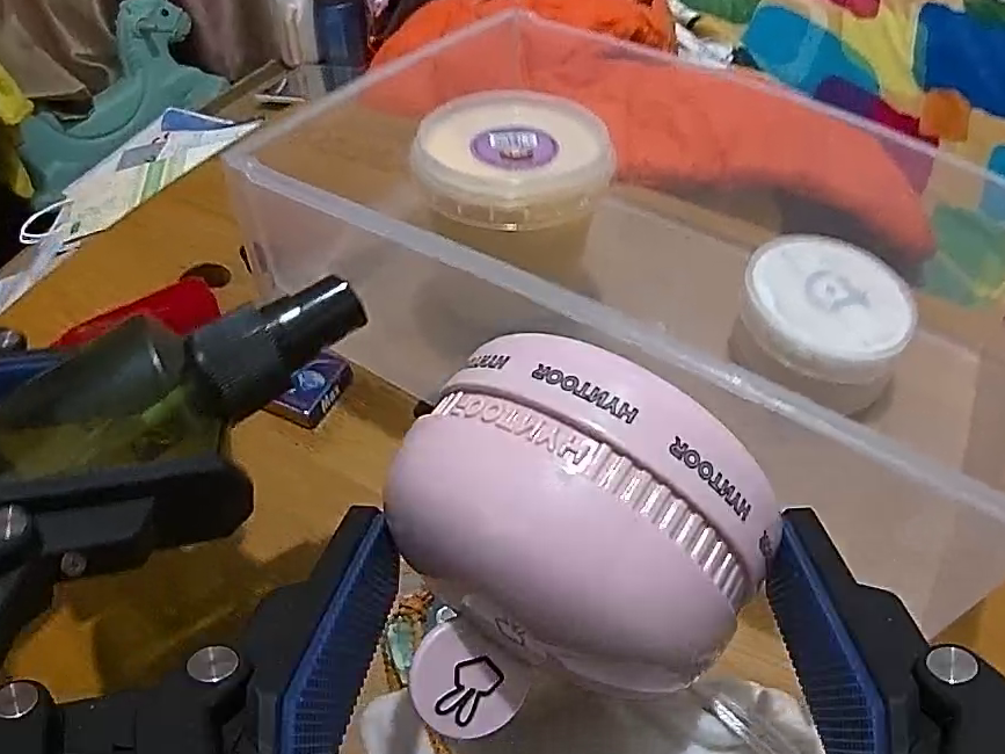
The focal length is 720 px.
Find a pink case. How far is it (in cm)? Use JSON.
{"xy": [565, 498], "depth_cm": 8.9}
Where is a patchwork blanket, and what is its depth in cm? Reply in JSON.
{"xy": [907, 48], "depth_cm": 70.4}
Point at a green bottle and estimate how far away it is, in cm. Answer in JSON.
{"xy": [146, 393], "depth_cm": 11.7}
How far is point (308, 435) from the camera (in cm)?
22.6
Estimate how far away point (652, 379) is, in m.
0.097
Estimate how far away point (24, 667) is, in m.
0.154
